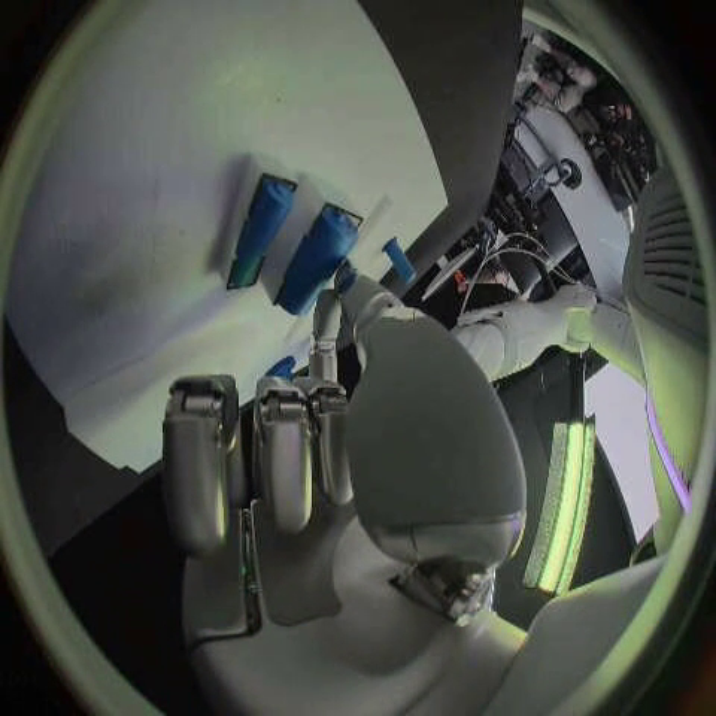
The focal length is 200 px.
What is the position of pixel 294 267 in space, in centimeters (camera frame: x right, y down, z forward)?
(-3.3, -4.1, 10.8)

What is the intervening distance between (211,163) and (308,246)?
2.30 inches

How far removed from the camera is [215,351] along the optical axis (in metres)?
0.144

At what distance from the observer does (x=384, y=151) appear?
0.331 feet

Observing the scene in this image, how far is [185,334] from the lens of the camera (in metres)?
0.104

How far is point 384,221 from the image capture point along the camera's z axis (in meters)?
0.172

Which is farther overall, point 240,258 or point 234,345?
point 234,345

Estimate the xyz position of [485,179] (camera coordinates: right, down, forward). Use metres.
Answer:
(0.236, -0.252, 0.258)

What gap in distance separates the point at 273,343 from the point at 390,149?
0.641ft

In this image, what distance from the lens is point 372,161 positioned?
0.103m

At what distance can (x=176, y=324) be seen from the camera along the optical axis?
0.302ft

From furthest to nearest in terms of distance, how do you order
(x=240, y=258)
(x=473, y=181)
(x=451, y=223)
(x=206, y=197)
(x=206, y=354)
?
1. (x=451, y=223)
2. (x=473, y=181)
3. (x=206, y=354)
4. (x=240, y=258)
5. (x=206, y=197)

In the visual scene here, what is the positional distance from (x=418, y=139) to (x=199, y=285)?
160 mm

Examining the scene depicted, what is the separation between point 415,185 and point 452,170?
0.225 ft

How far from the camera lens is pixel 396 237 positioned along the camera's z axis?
202mm

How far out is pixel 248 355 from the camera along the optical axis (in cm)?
19.8

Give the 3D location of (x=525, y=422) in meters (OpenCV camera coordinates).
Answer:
(2.229, 0.678, 1.973)

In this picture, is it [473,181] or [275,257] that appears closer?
[275,257]

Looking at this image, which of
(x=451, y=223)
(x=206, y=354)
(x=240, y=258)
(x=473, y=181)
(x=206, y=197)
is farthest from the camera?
(x=451, y=223)

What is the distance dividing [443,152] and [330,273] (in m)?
0.145

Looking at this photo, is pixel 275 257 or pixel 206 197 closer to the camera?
pixel 206 197

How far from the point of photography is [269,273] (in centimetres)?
10.7
